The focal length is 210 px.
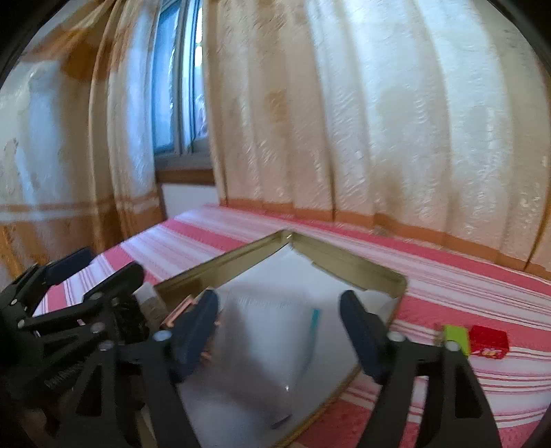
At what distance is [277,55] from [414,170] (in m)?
0.363

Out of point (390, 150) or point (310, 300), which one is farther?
point (390, 150)

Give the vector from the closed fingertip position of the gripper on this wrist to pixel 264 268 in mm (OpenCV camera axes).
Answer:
(-21, 8, 168)

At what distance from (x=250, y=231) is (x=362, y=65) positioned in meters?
0.425

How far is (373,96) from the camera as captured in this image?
0.320 meters

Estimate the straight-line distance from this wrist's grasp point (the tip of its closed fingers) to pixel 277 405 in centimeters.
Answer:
9.8

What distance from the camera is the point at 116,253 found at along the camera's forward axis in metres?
0.362

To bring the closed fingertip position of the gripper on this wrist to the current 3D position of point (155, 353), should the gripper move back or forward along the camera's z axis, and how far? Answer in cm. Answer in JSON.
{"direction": "back", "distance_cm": 7.0}

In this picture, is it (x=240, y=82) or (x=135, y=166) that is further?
(x=135, y=166)

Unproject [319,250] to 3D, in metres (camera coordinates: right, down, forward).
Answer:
(0.058, 0.018, 0.299)

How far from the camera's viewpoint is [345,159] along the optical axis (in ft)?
1.202

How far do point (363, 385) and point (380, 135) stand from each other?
0.405 m

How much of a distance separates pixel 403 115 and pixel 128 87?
0.932 meters

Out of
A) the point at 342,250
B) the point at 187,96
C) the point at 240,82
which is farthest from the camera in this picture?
the point at 187,96

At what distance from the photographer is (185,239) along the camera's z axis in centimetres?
41.6

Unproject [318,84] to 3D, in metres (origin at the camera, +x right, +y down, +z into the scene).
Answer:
(0.077, -0.295, 0.325)

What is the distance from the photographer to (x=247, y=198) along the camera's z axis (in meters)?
0.549

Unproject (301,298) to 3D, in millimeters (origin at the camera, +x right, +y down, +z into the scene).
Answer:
(29, 74, 249)

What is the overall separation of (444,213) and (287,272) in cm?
32.0

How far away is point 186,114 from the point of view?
0.712 metres

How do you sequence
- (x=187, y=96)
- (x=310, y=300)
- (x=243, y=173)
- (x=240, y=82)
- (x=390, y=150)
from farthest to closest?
(x=187, y=96), (x=243, y=173), (x=240, y=82), (x=390, y=150), (x=310, y=300)

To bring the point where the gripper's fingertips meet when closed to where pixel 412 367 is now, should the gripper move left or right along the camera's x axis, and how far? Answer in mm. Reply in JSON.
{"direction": "right", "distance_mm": 45}

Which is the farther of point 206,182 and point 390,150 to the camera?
point 206,182

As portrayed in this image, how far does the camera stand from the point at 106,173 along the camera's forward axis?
801 millimetres

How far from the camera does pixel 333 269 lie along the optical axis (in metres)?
0.284

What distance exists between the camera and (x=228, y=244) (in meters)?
0.391

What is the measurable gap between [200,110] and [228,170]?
0.444 m
